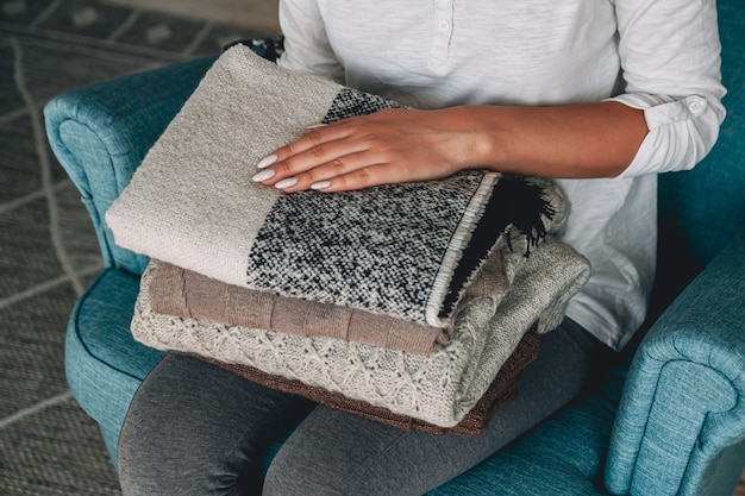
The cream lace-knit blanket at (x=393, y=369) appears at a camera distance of 1.195 meters.
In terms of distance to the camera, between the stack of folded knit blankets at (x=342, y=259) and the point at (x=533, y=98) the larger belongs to the point at (x=533, y=98).
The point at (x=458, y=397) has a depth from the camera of 1.196 meters.
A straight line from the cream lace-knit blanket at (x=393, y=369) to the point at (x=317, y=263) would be 0.129 meters long.
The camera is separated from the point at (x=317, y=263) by 1.157 meters.
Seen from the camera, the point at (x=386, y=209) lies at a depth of 1.197 meters.
